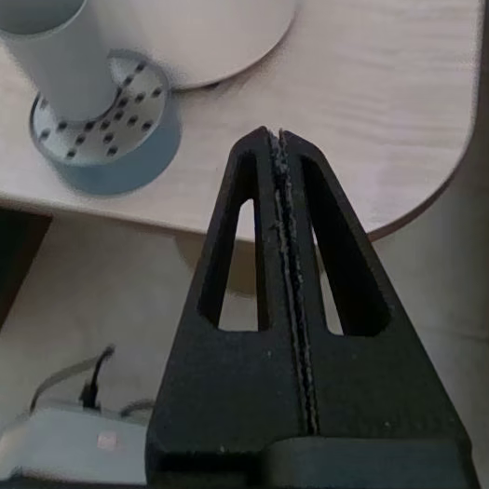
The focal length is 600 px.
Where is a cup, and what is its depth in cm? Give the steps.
Location: (40, 13)
Endpoints: (20, 66), (96, 18)
Span in the image = sqrt((96 - 20)^2 + (66 - 18)^2) = 90 px
Physical span ≈ 6.3 cm
Depth = focal length * physical span / span in the image = 600 * 6.3 / 90 = 42.0 cm
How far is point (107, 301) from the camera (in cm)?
123.1
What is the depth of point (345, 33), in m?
0.56
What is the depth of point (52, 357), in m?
1.19
